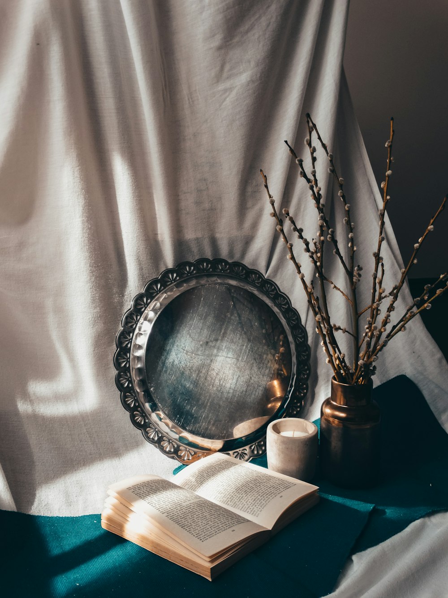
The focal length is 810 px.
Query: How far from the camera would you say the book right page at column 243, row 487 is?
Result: 108.3 cm
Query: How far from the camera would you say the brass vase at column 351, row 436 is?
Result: 110.7 cm
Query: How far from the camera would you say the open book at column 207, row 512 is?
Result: 101.8 cm
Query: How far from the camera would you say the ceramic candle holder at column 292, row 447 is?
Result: 111.3 cm
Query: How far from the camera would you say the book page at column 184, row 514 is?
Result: 100.1 cm
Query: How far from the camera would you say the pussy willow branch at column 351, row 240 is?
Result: 109.5 cm
